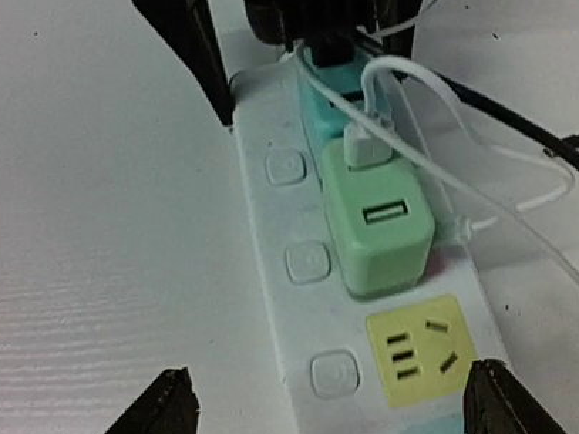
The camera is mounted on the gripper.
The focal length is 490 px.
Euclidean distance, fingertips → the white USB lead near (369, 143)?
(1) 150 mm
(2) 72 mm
(2)
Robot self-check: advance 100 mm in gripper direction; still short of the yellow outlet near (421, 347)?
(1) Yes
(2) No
(2)
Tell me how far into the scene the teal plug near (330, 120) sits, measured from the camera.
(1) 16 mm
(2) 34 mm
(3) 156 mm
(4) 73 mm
(3)
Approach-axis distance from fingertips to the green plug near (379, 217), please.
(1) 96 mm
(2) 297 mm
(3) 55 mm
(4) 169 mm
(3)
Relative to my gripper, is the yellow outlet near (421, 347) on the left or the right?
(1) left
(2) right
(2)
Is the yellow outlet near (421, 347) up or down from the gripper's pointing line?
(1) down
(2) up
(1)
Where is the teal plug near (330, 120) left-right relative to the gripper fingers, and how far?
1 mm right.
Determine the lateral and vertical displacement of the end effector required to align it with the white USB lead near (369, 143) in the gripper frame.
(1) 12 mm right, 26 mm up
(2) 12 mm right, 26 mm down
(1)
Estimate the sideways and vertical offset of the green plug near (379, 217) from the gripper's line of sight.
15 mm right, 8 mm up.
